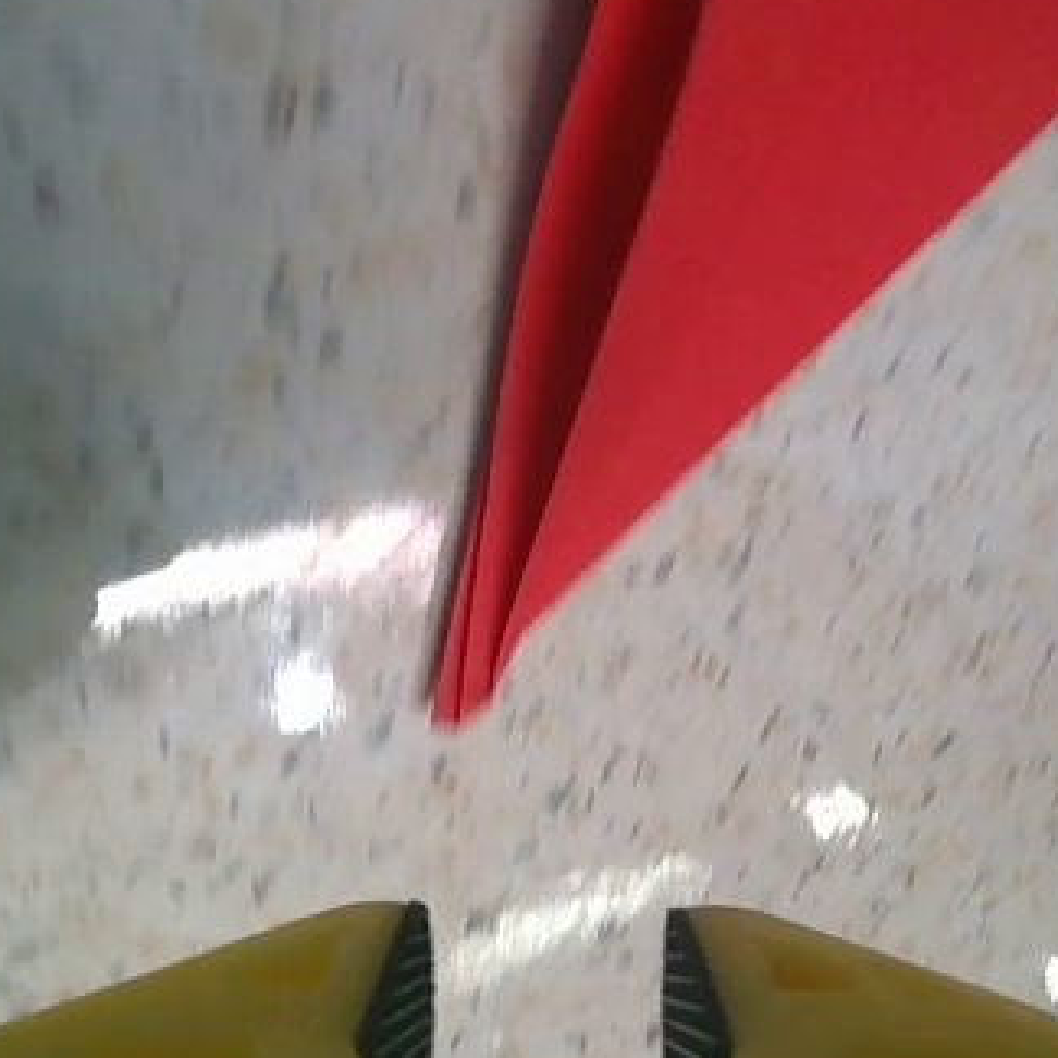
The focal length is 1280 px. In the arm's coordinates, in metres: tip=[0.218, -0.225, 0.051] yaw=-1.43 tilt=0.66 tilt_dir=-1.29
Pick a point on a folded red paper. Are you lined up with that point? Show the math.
Folded red paper: at (791, 142)
Going straight down, the gripper lands at: (281, 716)
Gap right in the image: about 0.065 m
Gap up in the image: about 0.050 m
Image right, in the arm's axes = (cos(yaw), sin(yaw)) = (cos(-1.43), sin(-1.43)) = (0.140, -0.990)
Image up, in the arm's axes = (-sin(yaw), cos(yaw)) = (0.990, 0.140)
Move = gap right * image right + gap up * image up = 0.065 * (0.140, -0.990) + 0.050 * (0.990, 0.140) = (0.059, -0.057) m
Target = tip + move = (0.218, -0.225) + (0.059, -0.057) = (0.277, -0.282) m
Length of the move = sqrt(0.059^2 + (-0.057)^2) = 0.082 m
Lined up (within 0.02 m)? 0.082 >= 0.02, so no
